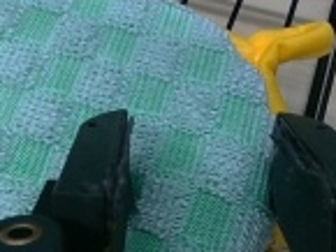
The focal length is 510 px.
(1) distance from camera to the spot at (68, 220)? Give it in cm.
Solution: approximately 6.8 cm
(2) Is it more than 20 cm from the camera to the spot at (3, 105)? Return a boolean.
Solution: false
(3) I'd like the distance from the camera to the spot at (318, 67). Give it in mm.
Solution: approximately 196 mm
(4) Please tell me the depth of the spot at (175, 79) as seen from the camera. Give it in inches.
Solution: approximately 4.6 in
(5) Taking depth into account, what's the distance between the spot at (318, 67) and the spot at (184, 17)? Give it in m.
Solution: approximately 0.087 m
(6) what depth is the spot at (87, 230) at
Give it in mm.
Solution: approximately 68 mm
